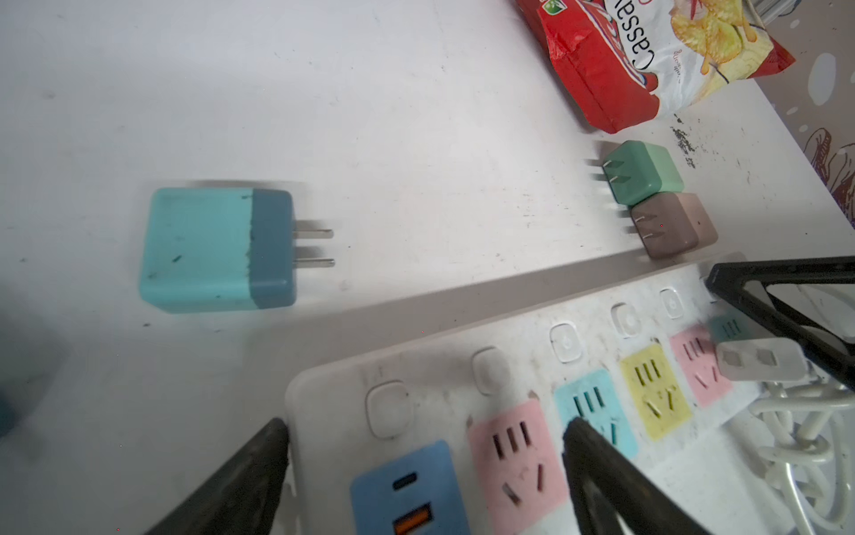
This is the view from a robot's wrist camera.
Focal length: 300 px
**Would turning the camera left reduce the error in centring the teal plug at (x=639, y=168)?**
no

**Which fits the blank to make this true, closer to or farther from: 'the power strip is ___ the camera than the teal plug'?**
closer to

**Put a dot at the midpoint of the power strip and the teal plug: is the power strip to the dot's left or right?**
left

